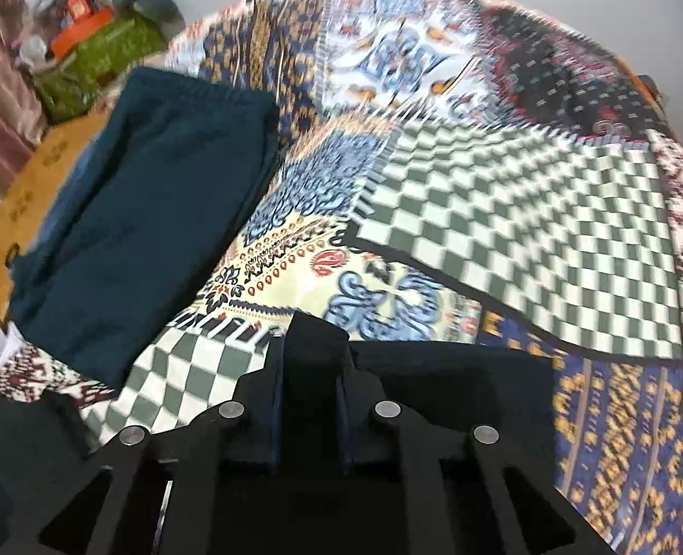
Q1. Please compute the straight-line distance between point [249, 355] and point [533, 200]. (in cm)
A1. 23.1 cm

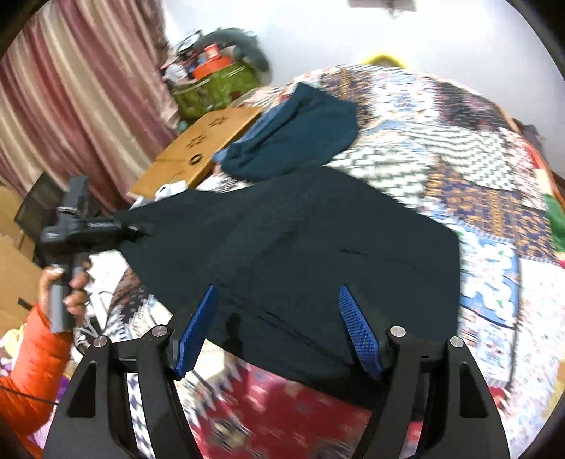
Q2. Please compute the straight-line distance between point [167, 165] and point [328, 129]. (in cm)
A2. 54.5 cm

